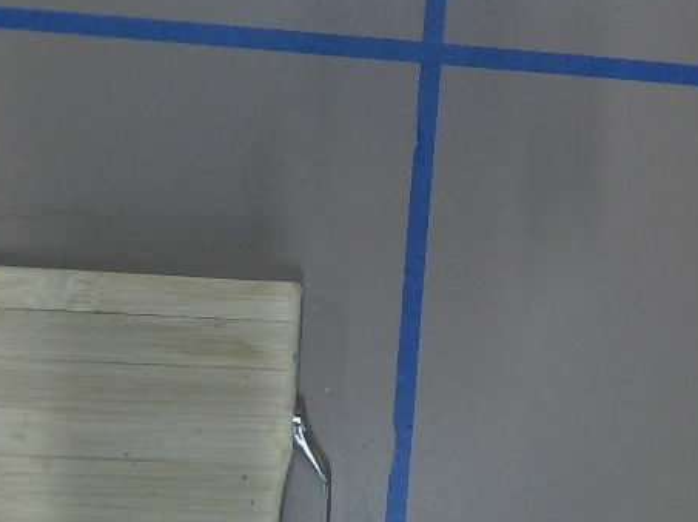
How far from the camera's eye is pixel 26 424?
33.7cm

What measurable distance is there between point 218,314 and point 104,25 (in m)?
0.151

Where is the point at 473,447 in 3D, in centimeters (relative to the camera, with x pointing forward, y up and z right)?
(34.6, -9.3, 6.2)

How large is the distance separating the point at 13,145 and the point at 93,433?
5.64 inches

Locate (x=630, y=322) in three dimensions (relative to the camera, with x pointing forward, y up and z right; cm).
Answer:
(34.6, -3.1, 14.1)

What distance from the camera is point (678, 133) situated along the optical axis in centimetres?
34.8

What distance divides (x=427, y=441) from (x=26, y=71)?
0.864ft

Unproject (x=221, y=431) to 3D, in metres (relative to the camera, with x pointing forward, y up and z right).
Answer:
(0.332, -0.079, -0.059)

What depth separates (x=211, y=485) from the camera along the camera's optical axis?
331 millimetres

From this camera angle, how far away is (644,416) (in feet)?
1.128

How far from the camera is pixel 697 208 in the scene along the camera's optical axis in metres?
0.346

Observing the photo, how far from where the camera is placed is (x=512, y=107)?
1.151ft

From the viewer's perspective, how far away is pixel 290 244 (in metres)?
0.352

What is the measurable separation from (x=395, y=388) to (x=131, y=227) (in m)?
0.150

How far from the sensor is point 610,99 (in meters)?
0.350

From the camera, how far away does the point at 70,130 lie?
14.04 inches

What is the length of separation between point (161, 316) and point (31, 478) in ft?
0.314

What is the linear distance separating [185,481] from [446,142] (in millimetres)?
203
